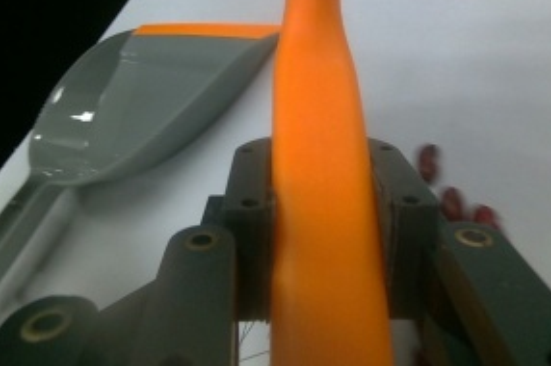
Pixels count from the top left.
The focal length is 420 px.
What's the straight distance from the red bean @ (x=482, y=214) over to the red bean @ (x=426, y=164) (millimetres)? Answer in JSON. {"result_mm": 29}
